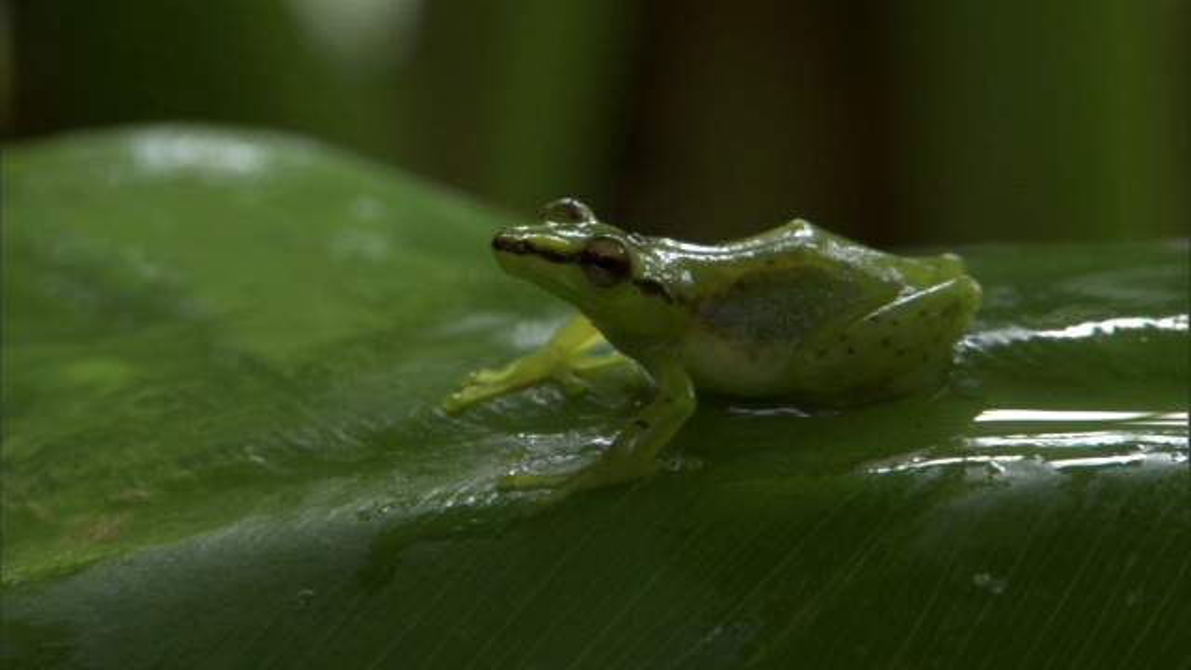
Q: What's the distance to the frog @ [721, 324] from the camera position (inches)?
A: 4.7in
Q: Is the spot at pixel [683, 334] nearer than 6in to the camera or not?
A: yes
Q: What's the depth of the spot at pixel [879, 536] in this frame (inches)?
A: 4.1in
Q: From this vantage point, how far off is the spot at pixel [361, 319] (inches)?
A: 5.7in
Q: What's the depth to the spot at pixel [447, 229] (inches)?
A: 6.5in
